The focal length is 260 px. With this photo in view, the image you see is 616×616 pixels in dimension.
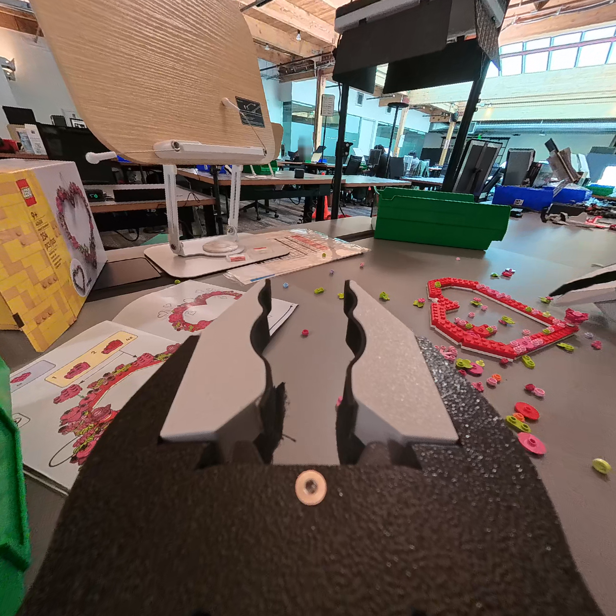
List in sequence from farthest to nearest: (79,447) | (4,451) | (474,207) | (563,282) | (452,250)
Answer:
1. (452,250)
2. (474,207)
3. (563,282)
4. (79,447)
5. (4,451)

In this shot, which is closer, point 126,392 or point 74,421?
point 74,421

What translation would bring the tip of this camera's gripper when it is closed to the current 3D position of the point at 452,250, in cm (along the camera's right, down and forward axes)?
(33.8, -11.9, 45.1)

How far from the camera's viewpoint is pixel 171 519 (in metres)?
0.045

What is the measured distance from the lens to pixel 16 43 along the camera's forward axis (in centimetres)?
440.2

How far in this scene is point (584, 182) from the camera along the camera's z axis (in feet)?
12.215

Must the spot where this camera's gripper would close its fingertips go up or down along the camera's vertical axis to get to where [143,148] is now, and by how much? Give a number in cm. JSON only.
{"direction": "up", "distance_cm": 17.2}

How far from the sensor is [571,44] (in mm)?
4710

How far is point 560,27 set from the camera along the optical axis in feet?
13.423

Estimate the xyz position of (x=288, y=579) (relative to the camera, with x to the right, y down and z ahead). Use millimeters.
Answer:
(-3, 41, 39)

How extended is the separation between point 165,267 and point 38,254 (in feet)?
0.558

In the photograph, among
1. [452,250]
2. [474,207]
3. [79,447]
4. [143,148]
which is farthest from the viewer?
[452,250]

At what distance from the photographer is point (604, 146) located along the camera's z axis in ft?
15.950

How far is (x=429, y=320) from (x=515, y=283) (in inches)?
9.97

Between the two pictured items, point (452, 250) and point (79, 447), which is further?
point (452, 250)

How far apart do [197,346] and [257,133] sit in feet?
1.677

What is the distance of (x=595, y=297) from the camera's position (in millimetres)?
336

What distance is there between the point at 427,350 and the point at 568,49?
8.213 metres

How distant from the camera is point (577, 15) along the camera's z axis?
12.983 ft

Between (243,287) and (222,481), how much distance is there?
0.336 metres

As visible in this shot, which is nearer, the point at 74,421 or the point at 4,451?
the point at 4,451

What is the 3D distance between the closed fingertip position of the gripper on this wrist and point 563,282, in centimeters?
57.0

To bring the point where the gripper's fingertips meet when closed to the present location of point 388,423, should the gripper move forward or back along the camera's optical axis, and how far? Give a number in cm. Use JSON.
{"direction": "back", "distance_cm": 8.7}

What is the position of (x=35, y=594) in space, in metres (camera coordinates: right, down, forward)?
(-0.043, 0.045, 0.041)

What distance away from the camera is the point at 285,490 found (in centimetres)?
4.9

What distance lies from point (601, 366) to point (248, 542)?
390mm

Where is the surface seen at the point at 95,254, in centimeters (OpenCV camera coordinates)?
(-30.1, -7.6, 36.5)
